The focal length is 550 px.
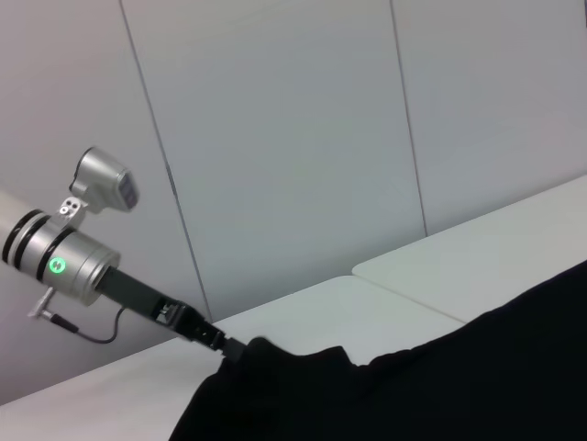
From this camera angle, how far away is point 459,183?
37.19 inches

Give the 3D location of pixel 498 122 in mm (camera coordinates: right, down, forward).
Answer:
(336, -167, 943)

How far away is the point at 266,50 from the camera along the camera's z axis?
0.781 metres

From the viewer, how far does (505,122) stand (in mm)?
949

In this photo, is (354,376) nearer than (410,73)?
Yes

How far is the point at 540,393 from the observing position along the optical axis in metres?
0.461

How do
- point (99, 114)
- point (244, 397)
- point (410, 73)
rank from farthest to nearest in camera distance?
point (410, 73)
point (99, 114)
point (244, 397)

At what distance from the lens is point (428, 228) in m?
0.944

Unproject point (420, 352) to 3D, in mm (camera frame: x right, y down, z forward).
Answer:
(122, 131, 562)

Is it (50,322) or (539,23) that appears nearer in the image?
(50,322)

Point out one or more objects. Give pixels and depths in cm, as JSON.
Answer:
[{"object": "shirt", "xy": [413, 387], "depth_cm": 50.5}]

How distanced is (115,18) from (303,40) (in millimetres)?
254

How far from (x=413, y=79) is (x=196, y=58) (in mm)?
337

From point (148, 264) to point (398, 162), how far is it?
41.8cm

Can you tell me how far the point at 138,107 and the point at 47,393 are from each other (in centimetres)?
37.9

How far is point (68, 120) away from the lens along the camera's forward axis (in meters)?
0.713

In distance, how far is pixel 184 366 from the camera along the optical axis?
0.667 meters

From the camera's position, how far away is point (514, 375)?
493 mm
